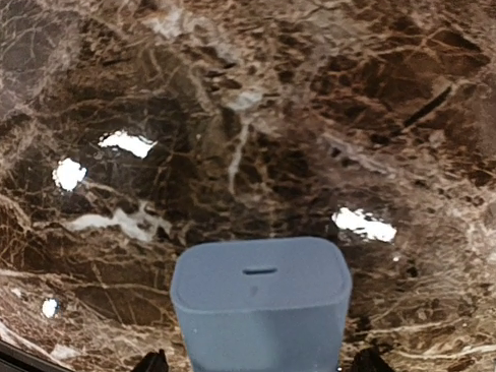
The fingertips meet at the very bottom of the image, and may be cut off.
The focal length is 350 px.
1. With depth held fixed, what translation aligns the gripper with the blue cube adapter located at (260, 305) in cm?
left 0.1, up 3.5
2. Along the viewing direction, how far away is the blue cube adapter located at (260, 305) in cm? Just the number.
7.1
